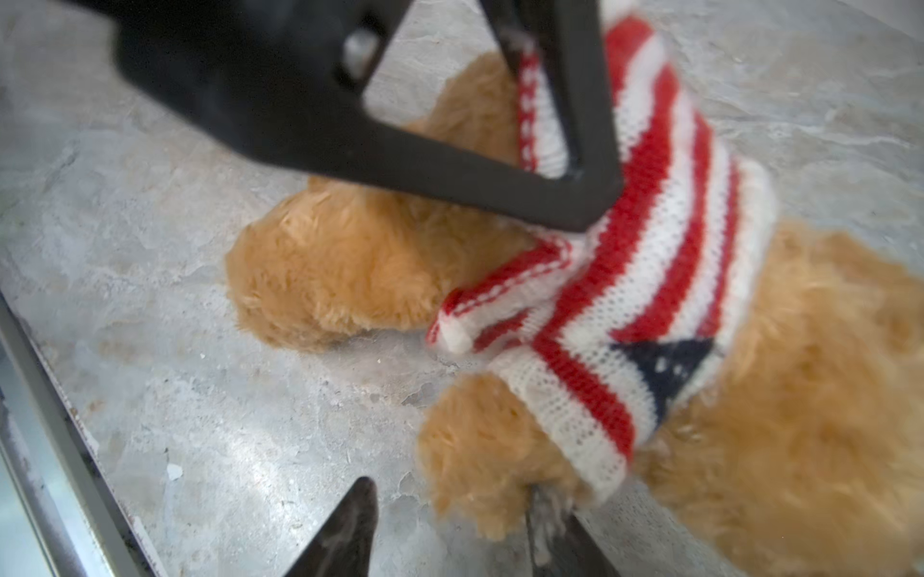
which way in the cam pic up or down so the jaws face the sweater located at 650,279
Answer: up
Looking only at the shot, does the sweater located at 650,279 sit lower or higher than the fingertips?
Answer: higher
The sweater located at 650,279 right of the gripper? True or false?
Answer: true
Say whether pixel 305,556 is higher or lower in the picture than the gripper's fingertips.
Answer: lower
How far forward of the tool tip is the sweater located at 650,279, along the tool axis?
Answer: 1.0cm
